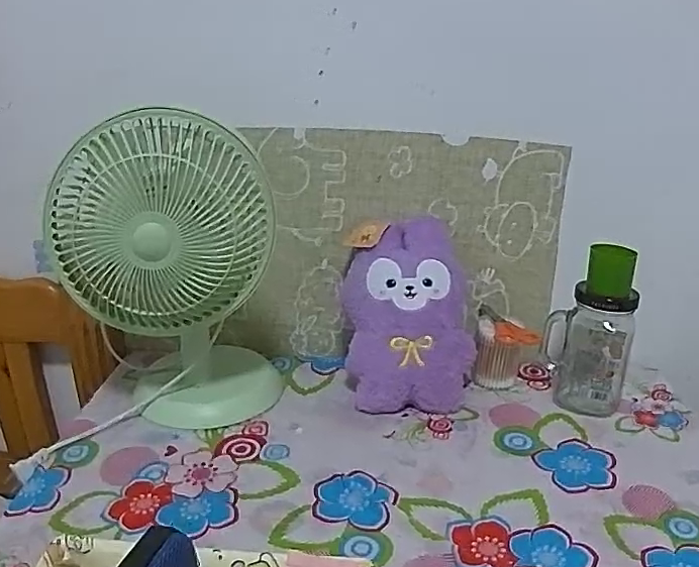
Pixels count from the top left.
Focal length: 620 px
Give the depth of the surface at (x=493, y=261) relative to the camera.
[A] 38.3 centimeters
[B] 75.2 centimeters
B
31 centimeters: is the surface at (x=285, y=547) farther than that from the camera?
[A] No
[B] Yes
B
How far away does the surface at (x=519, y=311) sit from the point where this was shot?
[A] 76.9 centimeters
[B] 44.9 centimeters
A
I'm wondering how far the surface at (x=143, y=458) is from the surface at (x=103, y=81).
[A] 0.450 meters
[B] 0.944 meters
A
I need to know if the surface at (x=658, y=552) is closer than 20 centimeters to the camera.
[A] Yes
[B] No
B
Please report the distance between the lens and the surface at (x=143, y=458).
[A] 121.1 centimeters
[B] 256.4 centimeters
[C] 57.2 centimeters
C
